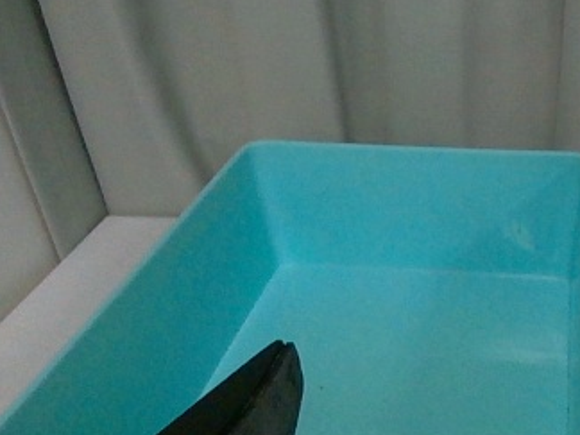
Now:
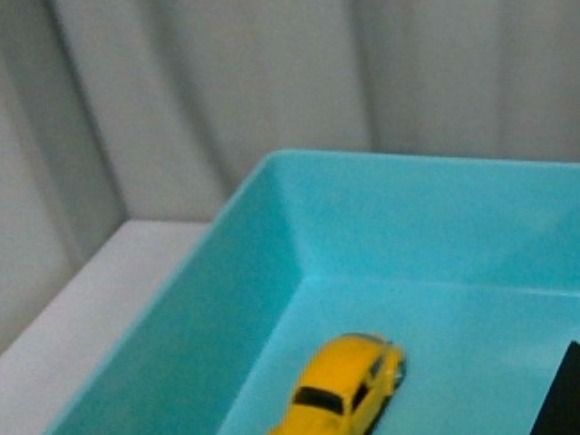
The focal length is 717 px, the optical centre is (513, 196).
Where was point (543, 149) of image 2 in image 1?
[506, 142]
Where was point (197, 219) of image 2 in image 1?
[176, 214]
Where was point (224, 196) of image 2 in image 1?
[201, 186]
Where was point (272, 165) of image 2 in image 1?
[248, 155]
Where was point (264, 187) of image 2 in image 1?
[239, 175]
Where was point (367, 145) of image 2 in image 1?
[340, 138]
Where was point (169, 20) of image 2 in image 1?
[149, 20]
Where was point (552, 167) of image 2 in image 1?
[512, 156]
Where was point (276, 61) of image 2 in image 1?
[252, 59]
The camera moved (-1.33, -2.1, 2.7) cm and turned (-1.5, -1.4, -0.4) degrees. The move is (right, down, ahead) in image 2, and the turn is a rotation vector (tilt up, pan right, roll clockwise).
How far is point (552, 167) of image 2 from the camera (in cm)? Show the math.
Same point in image 1: (512, 156)
Lens distortion: small
Corrected for the turn = (512, 156) rotated by (1.5, 1.4, 0.4) degrees = (530, 137)
Disparity in y = 137 - 167 = -30 px
Pixels from centre = 137 - 196 = -59 px
Depth = (focal length * move down - pixels from centre * move ahead) / disparity = (717 * (-2.1) - (-59) * 2.7) / (-30) = (-1505.7 - (-159.3)) / (-30) = -1346.4 / (-30) = 44.9 cm
